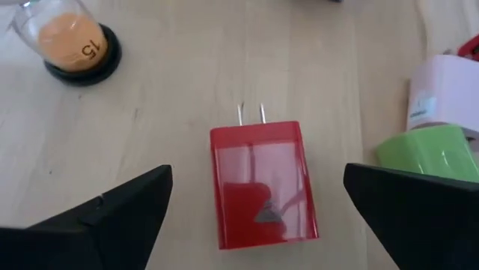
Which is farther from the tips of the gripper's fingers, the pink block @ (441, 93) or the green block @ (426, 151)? The pink block.
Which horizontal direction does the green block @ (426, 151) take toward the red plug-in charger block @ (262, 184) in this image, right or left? Left.
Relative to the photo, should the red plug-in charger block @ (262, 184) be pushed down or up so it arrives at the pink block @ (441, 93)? Up.
